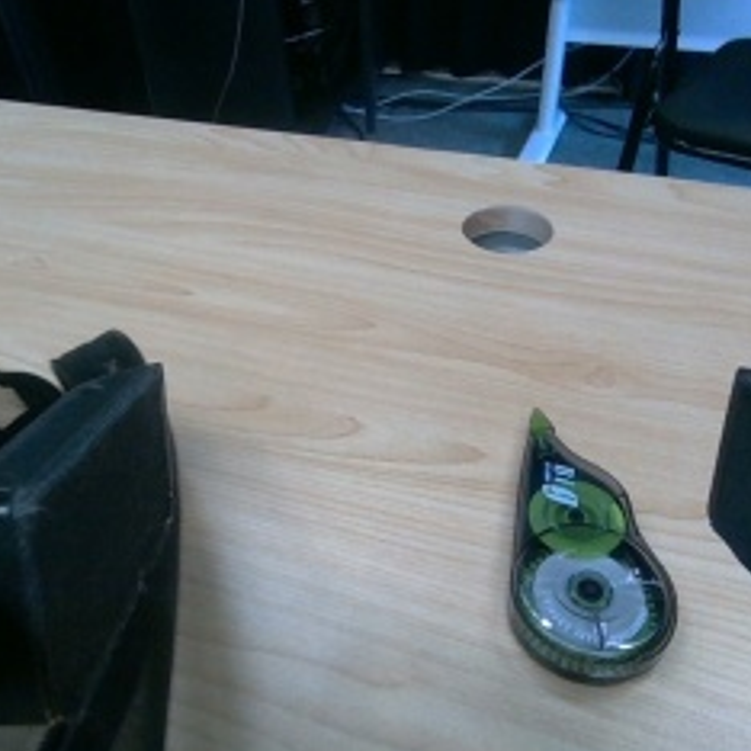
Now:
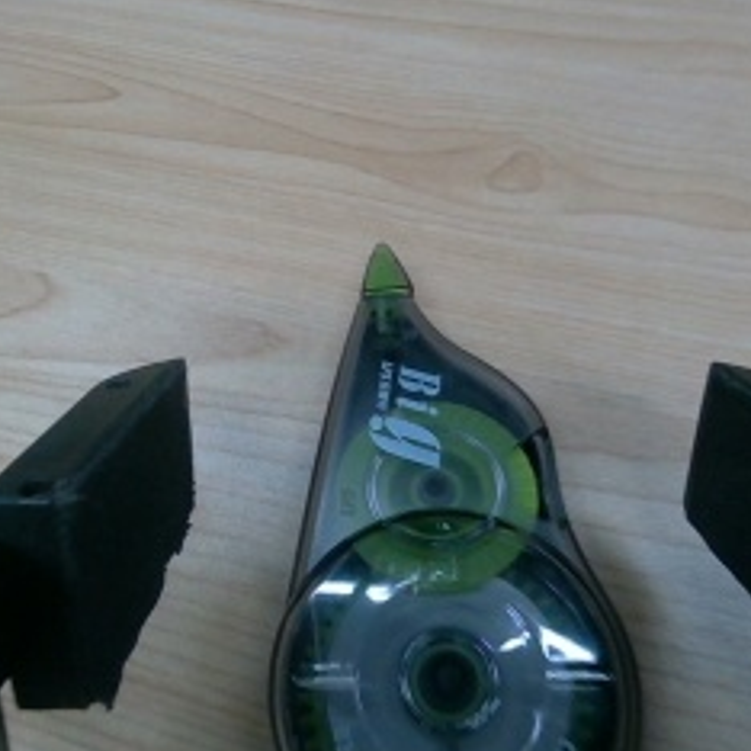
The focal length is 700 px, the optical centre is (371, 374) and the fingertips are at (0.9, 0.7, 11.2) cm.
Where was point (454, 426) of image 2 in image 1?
[582, 490]
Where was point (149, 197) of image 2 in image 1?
[401, 381]
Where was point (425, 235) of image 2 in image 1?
[553, 407]
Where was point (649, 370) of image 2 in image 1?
[678, 477]
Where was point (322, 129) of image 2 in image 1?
[491, 349]
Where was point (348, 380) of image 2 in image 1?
[527, 470]
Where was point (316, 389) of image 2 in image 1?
[506, 478]
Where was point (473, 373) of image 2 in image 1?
[588, 469]
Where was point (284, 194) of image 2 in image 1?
[474, 382]
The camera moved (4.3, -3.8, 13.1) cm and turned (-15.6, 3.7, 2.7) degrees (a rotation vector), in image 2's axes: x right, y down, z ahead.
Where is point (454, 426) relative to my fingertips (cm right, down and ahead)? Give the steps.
Match in image 1: (582, 490)
Lens distortion: small
Corrected for the turn = (582, 490) rotated by (15.6, -3.7, -2.7) degrees = (533, 289)
Disparity in y = 289 - 426 = -137 px
Pixels from centre = 289 - 374 = -85 px
Depth = (focal length * move down - pixels from centre * move ahead) / disparity = (700 * (-3.8) - (-85) * 13.1) / (-137) = (-2660 - (-1113.5)) / (-137) = -1546.5 / (-137) = 11.3 cm
Right of the camera = (x - centre x) * depth / focal length = (454 - 371) * 11.3 / 700 = 1.3 cm
Down from the camera = (y - centre y) * depth / focal length = (426 - 374) * 11.3 / 700 = 0.8 cm
Offset = (right, down, depth) - fingertips = (1.3, 0.8, 11.3) - (0.9, 0.7, 11.2) = (0.4, 0.1, 0.1) cm
Between the fingers? yes
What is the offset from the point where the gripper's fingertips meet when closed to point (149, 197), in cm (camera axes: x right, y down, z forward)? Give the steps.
Match in image 1: (401, 381)
Lens distortion: small
Corrected for the turn = (401, 381) rotated by (15.6, -3.7, -2.7) degrees = (351, 186)
Disparity in x = 351 - 149 = 202 px
Pixels from centre = 351 - 371 = -20 px
Depth = (focal length * move right - pixels from centre * move ahead) / disparity = (700 * 4.3 - (-20) * 13.1) / 202 = (3010 - (-262)) / 202 = 3272 / 202 = 16.2 cm
Right of the camera = (x - centre x) * depth / focal length = (149 - 371) * 16.2 / 700 = -5.1 cm
Down from the camera = (y - centre y) * depth / focal length = (197 - 374) * 16.2 / 700 = -4.1 cm
Offset = (right, down, depth) - fingertips = (-5.1, -4.1, 16.2) - (0.9, 0.7, 11.2) = (-6.0, -4.8, 5.0) cm
Between the fingers? no
